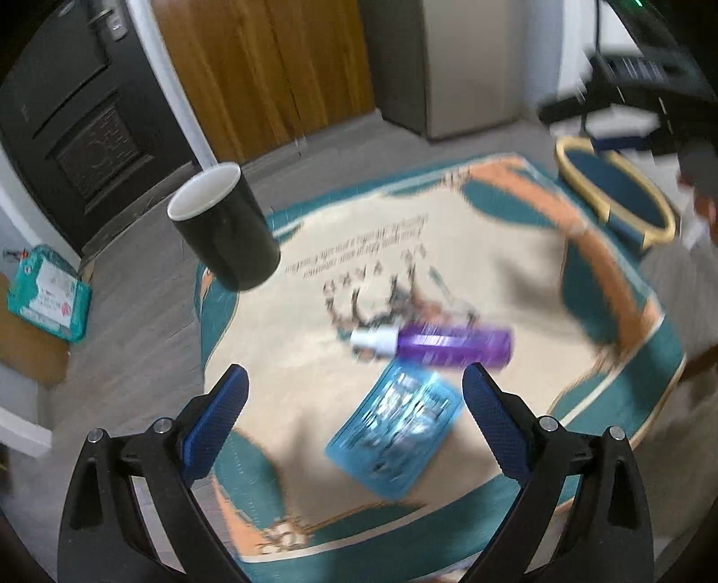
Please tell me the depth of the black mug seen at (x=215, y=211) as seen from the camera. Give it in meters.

0.200m

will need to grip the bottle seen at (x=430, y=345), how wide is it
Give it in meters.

0.032m

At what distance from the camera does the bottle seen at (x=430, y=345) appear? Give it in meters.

0.198m

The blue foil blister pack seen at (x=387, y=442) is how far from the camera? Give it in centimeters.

17.7cm

